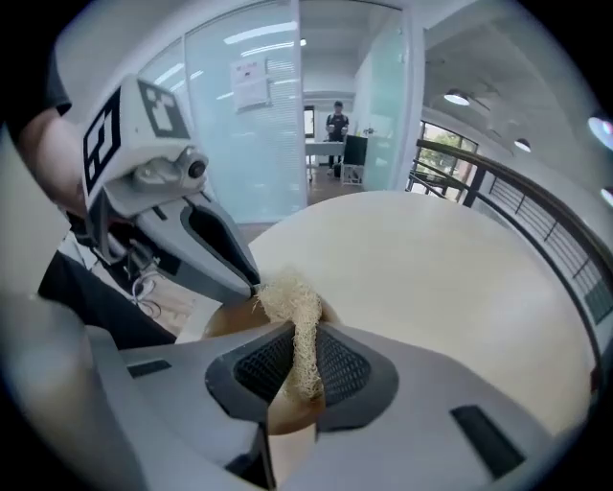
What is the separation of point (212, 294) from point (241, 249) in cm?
5.1

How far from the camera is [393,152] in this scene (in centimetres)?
114.9

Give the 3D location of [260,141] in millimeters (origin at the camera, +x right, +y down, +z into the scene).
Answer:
(-438, -1010, 1141)

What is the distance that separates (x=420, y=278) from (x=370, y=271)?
7.8 cm

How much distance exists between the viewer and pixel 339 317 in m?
0.15

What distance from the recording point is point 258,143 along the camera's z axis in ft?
3.79

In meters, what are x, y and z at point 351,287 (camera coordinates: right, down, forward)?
(0.058, 0.051, 0.181)

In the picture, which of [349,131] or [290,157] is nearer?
[290,157]

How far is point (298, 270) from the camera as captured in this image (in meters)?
0.21

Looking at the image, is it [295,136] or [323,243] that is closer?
[323,243]

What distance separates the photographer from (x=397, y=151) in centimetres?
106.9

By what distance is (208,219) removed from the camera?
12.3 centimetres

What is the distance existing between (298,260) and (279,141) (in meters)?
1.38

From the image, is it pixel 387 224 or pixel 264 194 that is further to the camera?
pixel 264 194

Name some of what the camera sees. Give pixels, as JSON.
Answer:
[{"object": "bowl", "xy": [225, 319]}, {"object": "scrubber", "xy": [285, 292]}]

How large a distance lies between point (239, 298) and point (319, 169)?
4.22m

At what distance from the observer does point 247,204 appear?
1606 millimetres

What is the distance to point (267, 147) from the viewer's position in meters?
1.18
